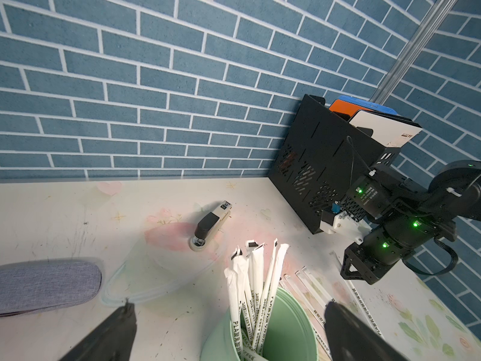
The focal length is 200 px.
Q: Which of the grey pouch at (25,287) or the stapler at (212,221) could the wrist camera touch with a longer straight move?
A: the stapler
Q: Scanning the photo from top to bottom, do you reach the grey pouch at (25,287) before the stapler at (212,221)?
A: no
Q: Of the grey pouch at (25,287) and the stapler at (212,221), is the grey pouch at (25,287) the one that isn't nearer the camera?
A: no
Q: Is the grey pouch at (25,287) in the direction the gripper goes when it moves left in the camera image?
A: yes
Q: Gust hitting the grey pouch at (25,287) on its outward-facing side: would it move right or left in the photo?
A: right
